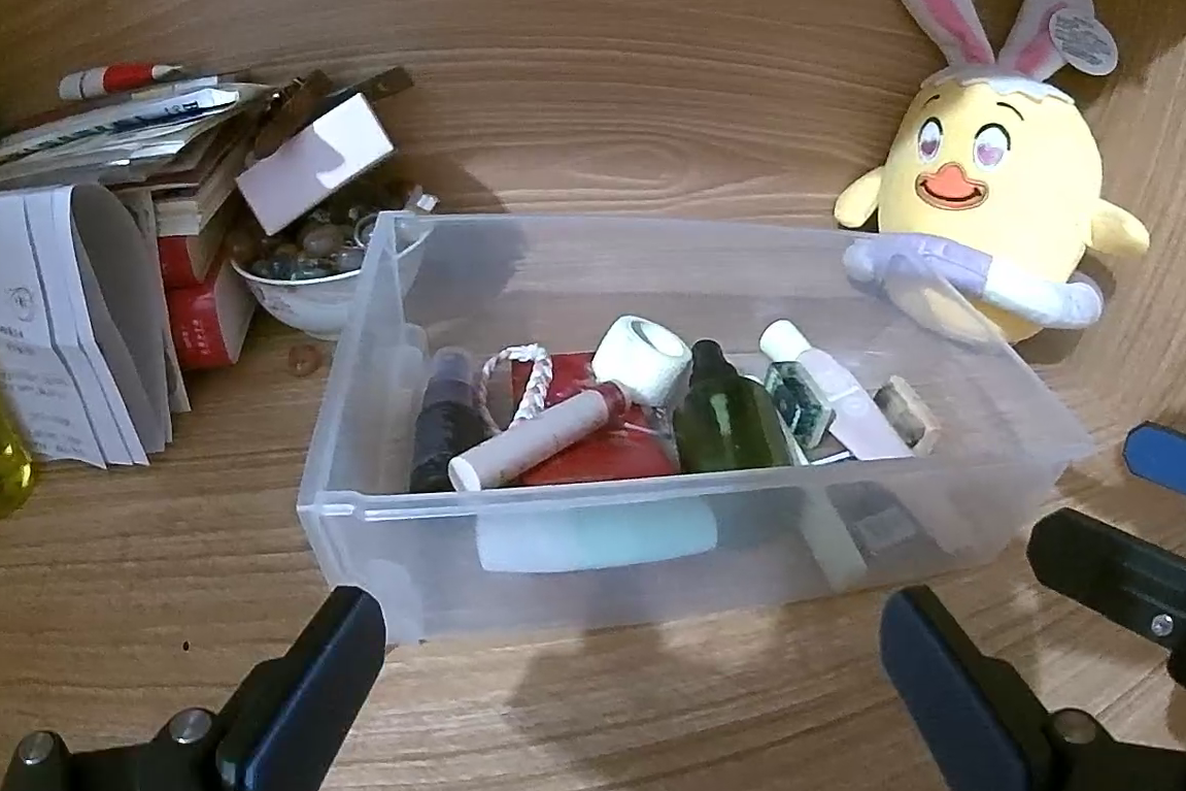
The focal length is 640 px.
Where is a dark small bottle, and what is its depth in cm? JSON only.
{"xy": [727, 427], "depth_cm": 23.0}
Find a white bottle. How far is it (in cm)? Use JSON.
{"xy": [859, 427], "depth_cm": 28.1}
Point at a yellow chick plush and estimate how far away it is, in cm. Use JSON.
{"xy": [985, 190], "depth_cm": 30.1}
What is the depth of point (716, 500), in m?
0.161
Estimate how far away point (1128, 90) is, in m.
0.281
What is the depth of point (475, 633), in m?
0.193
